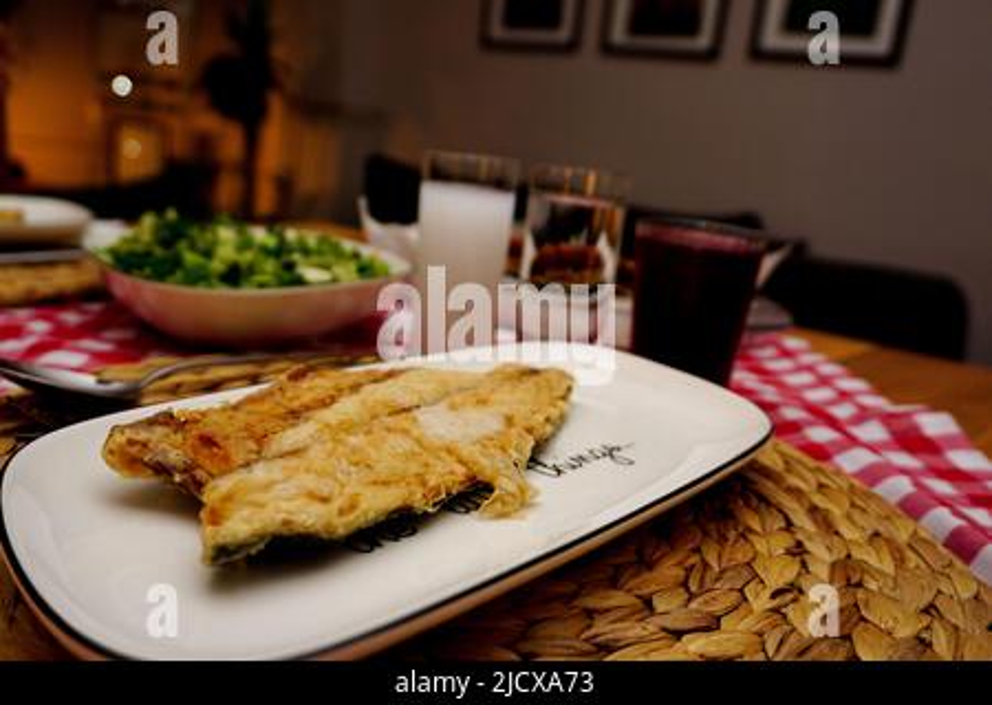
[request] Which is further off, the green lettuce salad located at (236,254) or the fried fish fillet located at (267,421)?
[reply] Looks like the green lettuce salad.
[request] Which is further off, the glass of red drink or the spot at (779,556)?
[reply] Looks like the glass of red drink.
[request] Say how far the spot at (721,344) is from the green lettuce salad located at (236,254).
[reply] Around 0.326 meters.
